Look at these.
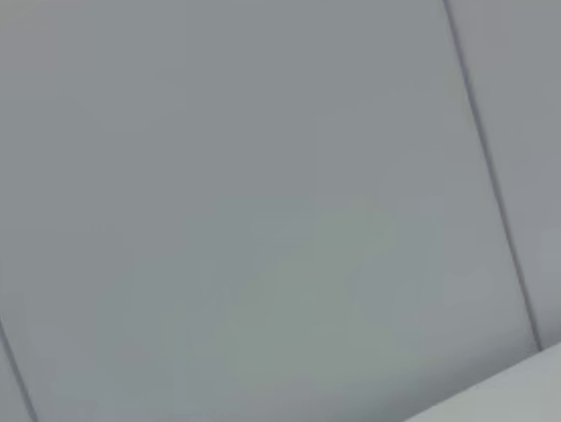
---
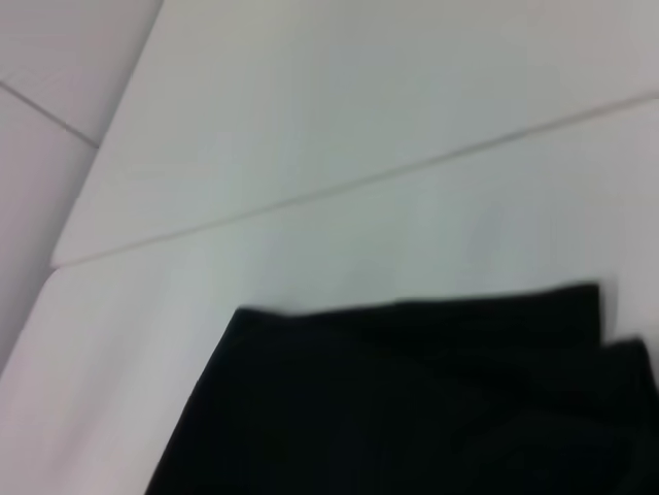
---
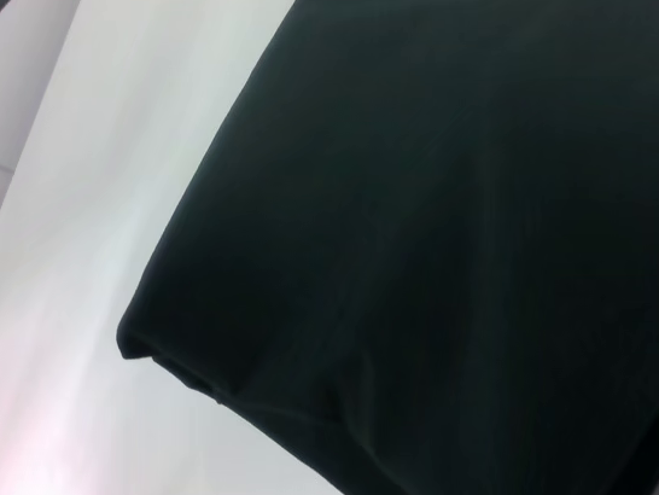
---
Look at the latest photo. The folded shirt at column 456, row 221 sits 29.9 cm from the camera.
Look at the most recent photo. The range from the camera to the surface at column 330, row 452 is 31.0 cm.
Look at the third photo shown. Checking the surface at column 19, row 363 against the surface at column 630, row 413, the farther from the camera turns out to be the surface at column 19, row 363.
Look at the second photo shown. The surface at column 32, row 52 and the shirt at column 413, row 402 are 70.9 cm apart.
